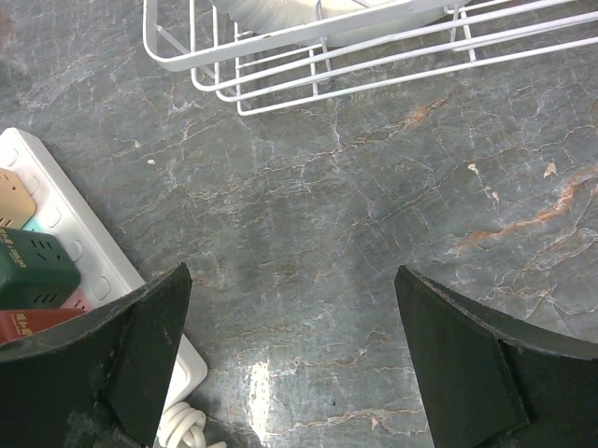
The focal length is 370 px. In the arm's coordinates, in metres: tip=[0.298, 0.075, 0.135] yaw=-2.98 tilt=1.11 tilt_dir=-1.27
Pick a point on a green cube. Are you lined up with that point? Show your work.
Green cube: at (40, 275)
Where the gripper would land if lowered straight down: (340, 290)
Gap right in the picture ~ -0.198 m
Gap up in the picture ~ 0.011 m
Picture right, in the arm's axes = (cos(yaw), sin(yaw)) = (cos(-2.98), sin(-2.98)) = (-0.987, -0.161)
Picture up, in the arm's axes = (-sin(yaw), cos(yaw)) = (0.161, -0.987)
Move = gap right * picture right + gap up * picture up = -0.198 * (-0.987, -0.161) + 0.011 * (0.161, -0.987) = (0.197, 0.021) m
Target = tip + move = (0.298, 0.075) + (0.197, 0.021) = (0.495, 0.096) m
Distance to move = sqrt(0.197**2 + 0.021**2) = 0.198 m
Lined up (within 0.02 m)? 0.198 >= 0.02, so no
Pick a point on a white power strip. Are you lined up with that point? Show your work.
White power strip: at (63, 215)
Where the gripper would land if lowered straight down: (340, 290)
Gap right in the picture ~ -0.227 m
Gap up in the picture ~ 0.065 m
Picture right, in the arm's axes = (cos(yaw), sin(yaw)) = (cos(-2.98), sin(-2.98)) = (-0.987, -0.161)
Picture up, in the arm's axes = (-sin(yaw), cos(yaw)) = (0.161, -0.987)
Move = gap right * picture right + gap up * picture up = -0.227 * (-0.987, -0.161) + 0.065 * (0.161, -0.987) = (0.235, -0.028) m
Target = tip + move = (0.298, 0.075) + (0.235, -0.028) = (0.533, 0.047) m
Distance to move = sqrt(0.235**2 + (-0.028)**2) = 0.237 m
Lined up (within 0.02 m)? 0.237 >= 0.02, so no
